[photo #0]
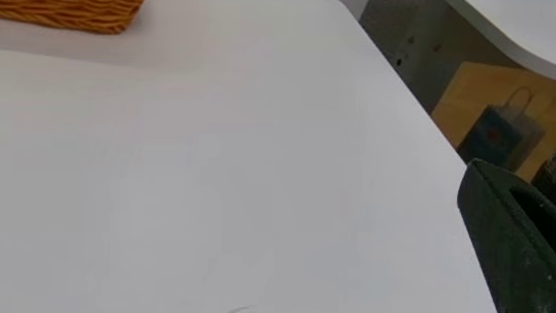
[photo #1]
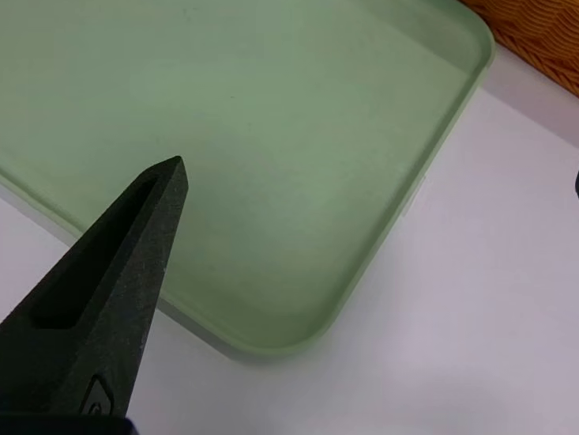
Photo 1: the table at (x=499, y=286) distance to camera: 267mm
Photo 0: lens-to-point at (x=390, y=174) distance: 431mm
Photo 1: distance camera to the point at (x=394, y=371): 242mm
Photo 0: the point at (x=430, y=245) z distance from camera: 386mm
